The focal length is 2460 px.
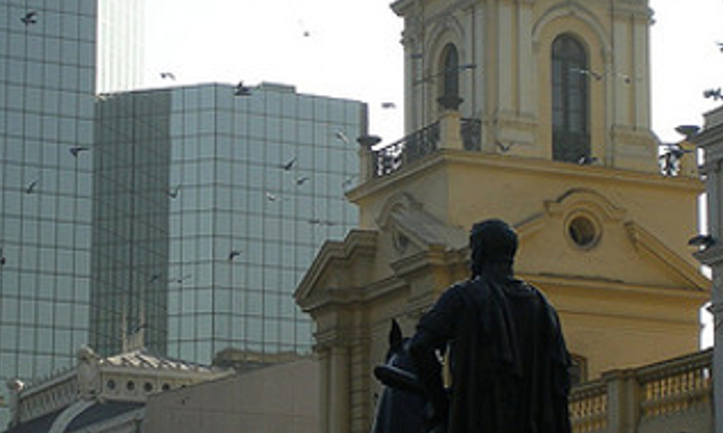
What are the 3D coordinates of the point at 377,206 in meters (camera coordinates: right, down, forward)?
(0.34, -0.22, 51.85)

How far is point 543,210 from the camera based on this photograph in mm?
48374

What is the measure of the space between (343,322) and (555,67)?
6929 mm

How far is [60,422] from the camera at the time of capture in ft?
221

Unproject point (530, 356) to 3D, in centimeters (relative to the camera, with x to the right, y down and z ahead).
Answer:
(98, 81, 1427)

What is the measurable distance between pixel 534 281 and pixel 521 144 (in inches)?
150

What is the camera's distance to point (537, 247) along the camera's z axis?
47.9 m

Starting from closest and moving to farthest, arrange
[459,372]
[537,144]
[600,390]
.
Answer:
1. [459,372]
2. [600,390]
3. [537,144]

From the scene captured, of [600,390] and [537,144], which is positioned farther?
[537,144]

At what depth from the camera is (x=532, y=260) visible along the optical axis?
47.6 m

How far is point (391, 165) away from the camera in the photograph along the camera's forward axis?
51550mm

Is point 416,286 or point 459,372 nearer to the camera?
point 459,372

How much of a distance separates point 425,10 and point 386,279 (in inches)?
266

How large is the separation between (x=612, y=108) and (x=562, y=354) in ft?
122

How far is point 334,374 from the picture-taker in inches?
2009

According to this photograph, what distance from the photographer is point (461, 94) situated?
51.0 meters

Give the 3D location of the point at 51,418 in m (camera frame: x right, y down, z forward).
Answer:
(-8.82, 5.74, 69.89)

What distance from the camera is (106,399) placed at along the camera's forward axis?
230ft

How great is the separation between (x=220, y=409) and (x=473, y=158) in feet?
56.1

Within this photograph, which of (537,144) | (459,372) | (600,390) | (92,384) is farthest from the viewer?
(92,384)

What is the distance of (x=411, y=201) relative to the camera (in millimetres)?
49014

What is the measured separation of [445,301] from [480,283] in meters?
0.24
